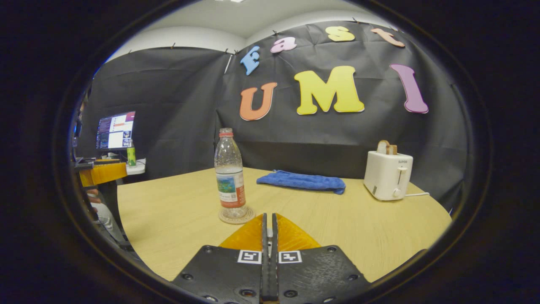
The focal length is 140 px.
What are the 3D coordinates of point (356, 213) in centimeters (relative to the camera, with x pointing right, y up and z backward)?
(21.9, -16.7, -26.6)

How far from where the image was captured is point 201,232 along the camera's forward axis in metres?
0.203

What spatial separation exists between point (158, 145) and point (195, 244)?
1064 mm

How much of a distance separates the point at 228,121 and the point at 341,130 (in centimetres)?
83.0

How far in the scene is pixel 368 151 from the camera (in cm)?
46.7

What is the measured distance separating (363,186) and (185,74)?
5.382ft

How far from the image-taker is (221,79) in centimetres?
108.5

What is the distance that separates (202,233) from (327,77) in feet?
2.810

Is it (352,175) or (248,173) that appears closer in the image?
(352,175)

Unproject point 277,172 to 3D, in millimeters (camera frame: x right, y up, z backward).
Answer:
(30, -90, -655)

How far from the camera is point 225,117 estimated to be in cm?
102.5

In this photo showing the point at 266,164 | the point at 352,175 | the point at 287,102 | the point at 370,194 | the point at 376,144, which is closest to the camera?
the point at 370,194

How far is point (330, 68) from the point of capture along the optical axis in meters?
0.528

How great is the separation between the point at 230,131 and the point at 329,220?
1.059ft

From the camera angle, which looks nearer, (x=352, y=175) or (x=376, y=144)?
(x=376, y=144)

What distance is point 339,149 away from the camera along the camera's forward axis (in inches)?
21.62

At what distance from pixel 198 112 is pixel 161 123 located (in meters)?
0.359

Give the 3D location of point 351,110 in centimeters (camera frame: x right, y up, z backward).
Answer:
(36.2, 23.5, -50.0)

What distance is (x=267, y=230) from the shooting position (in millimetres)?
104

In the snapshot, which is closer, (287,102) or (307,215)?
(307,215)

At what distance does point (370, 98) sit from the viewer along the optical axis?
42.7 centimetres

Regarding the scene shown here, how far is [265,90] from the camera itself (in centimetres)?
79.3

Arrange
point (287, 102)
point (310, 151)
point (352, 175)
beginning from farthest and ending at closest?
point (287, 102)
point (310, 151)
point (352, 175)
